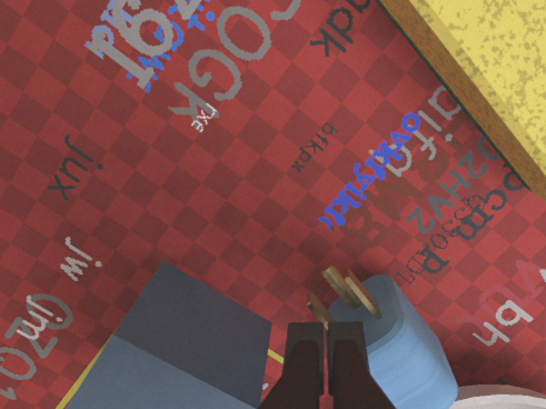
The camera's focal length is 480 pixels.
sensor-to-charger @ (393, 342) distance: 11.9 cm
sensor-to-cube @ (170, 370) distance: 12.0 cm
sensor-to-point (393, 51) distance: 13.0 cm
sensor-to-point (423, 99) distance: 13.3 cm
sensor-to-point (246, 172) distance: 14.5 cm
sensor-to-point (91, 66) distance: 13.9 cm
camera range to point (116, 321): 16.5 cm
